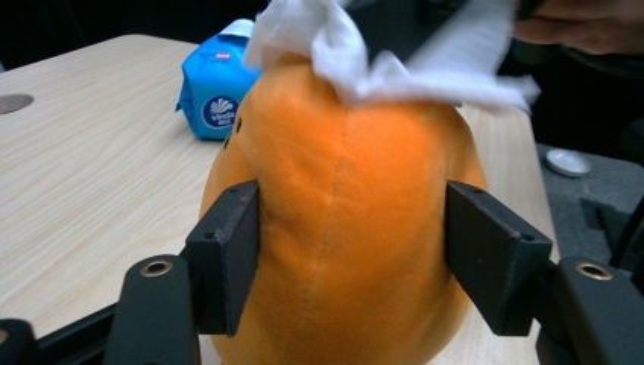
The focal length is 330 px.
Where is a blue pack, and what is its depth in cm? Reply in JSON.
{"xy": [217, 78], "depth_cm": 26.4}
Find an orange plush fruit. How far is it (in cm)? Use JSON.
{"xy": [359, 300], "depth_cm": 7.6}
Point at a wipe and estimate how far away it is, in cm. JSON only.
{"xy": [307, 28], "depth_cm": 8.7}
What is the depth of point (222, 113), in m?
0.276
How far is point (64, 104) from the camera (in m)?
0.343
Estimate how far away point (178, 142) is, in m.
0.298
